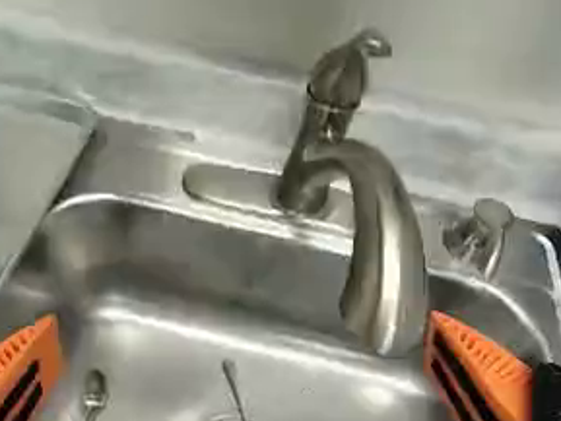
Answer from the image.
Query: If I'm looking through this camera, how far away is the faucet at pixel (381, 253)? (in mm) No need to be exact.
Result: Roughly 277 millimetres
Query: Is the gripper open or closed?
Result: The gripper is open.
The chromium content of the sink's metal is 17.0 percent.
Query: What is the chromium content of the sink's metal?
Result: The chromium content of the sink's metal is 17.0 percent.
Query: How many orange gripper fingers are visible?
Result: Two
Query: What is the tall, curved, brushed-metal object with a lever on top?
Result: It is a faucet.
